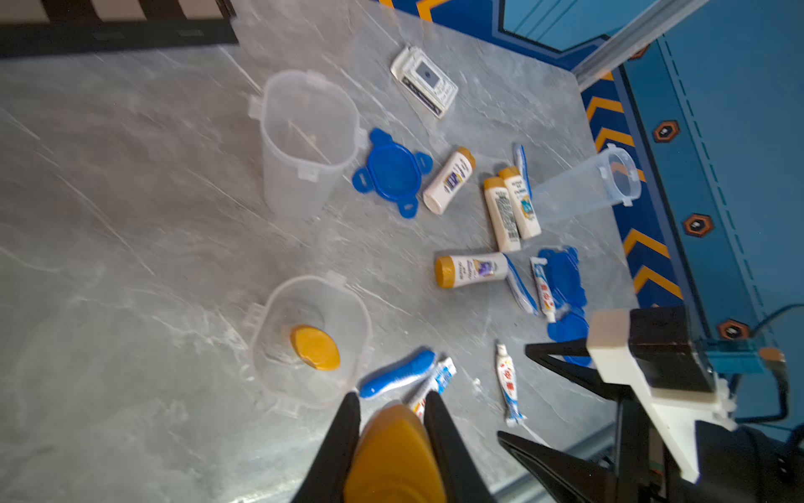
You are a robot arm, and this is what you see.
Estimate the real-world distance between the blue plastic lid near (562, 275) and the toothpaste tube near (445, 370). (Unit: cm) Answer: 29.1 centimetres.
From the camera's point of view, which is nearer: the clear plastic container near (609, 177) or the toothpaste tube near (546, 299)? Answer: The clear plastic container.
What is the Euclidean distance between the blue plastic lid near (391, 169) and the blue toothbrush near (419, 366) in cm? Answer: 25.1 centimetres.
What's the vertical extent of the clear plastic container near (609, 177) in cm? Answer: 14.1 centimetres.
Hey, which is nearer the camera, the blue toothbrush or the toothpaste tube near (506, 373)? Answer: The blue toothbrush.
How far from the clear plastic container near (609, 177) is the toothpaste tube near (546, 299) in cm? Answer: 19.4 centimetres.
